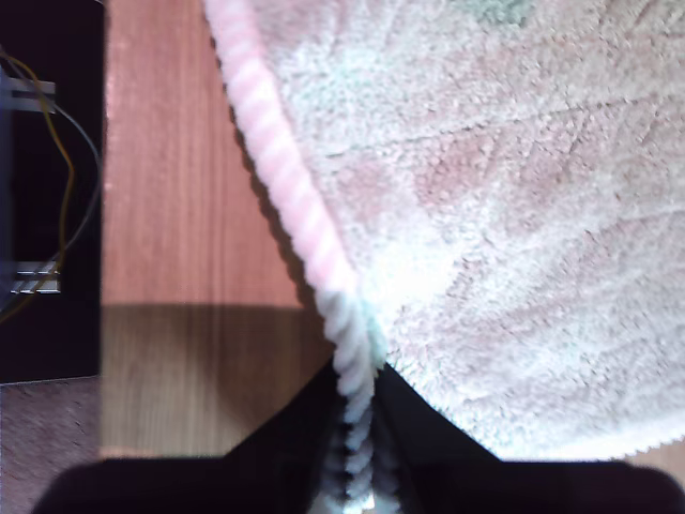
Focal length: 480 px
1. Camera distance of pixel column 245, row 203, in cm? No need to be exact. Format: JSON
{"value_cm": 13}
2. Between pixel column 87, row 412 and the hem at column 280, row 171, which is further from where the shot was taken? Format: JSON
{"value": "pixel column 87, row 412"}
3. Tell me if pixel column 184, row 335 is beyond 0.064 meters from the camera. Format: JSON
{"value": true}
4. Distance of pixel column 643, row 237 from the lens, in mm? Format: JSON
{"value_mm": 173}
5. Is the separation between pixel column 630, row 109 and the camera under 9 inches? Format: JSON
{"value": true}
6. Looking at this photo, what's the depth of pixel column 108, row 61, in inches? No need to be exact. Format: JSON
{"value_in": 5}
